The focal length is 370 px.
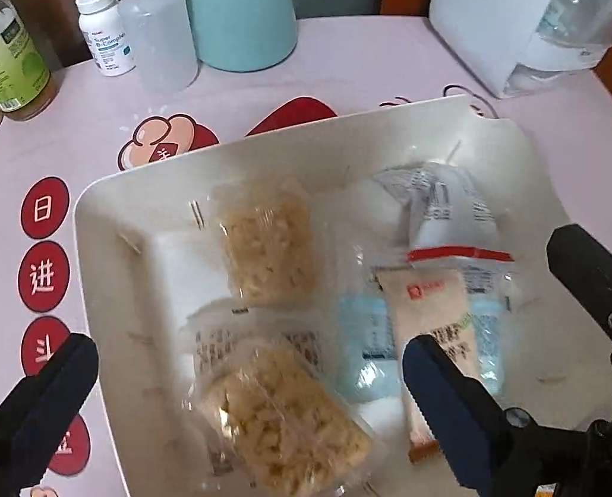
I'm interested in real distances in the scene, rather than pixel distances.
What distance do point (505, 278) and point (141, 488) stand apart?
0.950 feet

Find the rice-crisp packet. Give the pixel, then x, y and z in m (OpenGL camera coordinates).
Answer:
[285, 432], at (-0.007, -0.090, -0.164)

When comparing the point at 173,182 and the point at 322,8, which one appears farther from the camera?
the point at 322,8

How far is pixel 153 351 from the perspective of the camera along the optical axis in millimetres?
221

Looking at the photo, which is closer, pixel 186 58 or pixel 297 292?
pixel 297 292

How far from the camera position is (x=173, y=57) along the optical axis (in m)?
0.285

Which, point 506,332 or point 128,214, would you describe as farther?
point 506,332

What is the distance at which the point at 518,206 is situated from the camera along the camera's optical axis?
25.2 cm

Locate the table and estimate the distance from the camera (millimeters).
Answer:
[368, 69], 351 millimeters

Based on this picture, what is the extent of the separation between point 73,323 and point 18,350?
0.059m

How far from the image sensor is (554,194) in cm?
21.4

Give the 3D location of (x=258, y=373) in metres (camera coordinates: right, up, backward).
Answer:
(-0.022, -0.061, -0.170)

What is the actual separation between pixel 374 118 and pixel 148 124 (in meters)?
0.204

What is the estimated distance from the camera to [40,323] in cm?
22.5

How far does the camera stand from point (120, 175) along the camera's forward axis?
18.3cm

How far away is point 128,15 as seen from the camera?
0.227 m

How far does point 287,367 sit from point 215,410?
42 mm

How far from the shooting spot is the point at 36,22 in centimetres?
27.0

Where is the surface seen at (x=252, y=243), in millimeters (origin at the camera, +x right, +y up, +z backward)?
(-32, 3, -220)

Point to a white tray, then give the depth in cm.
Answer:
(107, 284), 18.7 cm
